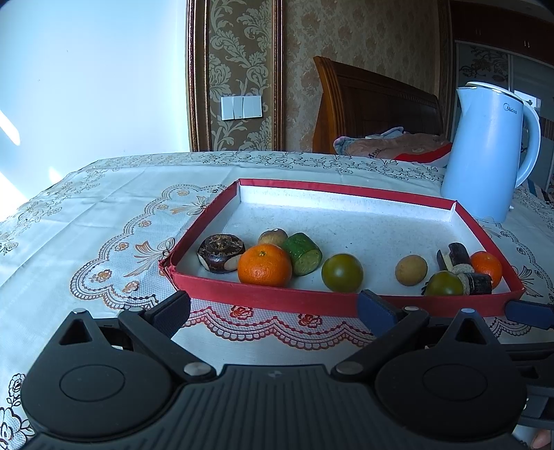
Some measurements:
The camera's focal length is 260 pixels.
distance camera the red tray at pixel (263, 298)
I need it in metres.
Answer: 0.181
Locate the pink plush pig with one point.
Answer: not in view
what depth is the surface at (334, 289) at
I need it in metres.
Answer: 0.199
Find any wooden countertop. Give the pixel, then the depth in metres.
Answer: wooden countertop not found
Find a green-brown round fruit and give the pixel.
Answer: (342, 272)
